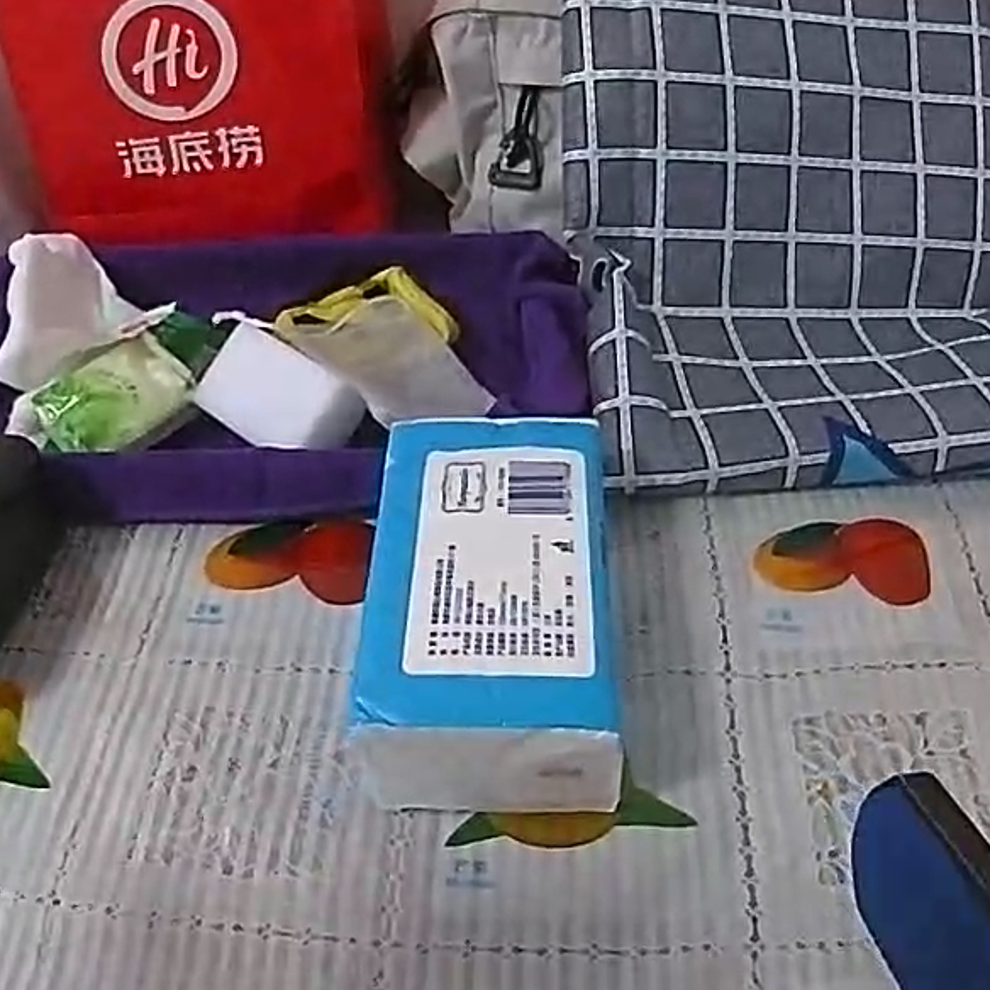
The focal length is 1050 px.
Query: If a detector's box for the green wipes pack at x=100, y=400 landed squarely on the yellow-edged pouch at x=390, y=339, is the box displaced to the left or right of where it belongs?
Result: Right
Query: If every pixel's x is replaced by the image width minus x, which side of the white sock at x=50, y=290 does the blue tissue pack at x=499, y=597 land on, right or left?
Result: Left
